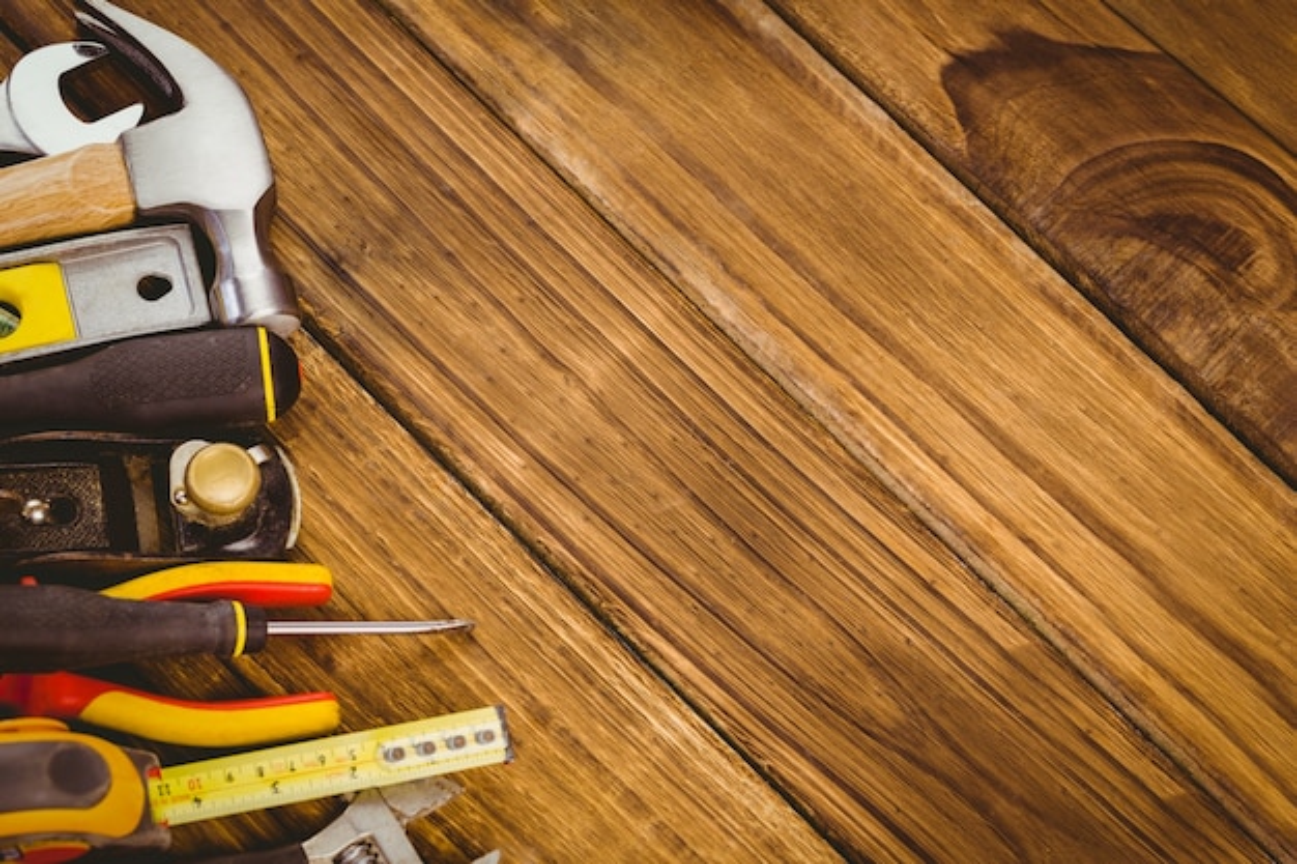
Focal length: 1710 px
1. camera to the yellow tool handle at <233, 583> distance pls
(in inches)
About 21.6 inches
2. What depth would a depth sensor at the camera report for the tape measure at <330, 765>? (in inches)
About 21.9 inches
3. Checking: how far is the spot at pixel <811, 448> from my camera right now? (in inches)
About 23.8 inches
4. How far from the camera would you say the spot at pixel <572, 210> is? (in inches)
About 24.0 inches
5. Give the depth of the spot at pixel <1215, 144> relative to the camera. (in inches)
About 24.7 inches
